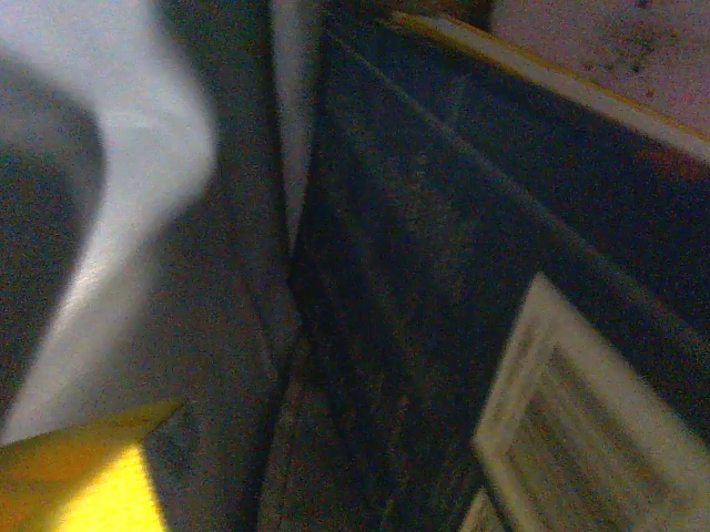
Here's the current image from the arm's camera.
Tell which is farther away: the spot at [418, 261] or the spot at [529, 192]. the spot at [418, 261]
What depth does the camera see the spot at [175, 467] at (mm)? 78 mm
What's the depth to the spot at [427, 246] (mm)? 92 mm
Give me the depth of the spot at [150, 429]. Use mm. 75 mm
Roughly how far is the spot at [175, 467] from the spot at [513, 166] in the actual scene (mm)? 78 mm
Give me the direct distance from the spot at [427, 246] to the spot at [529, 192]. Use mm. 29 mm
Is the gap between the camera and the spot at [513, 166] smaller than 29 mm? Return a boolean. false
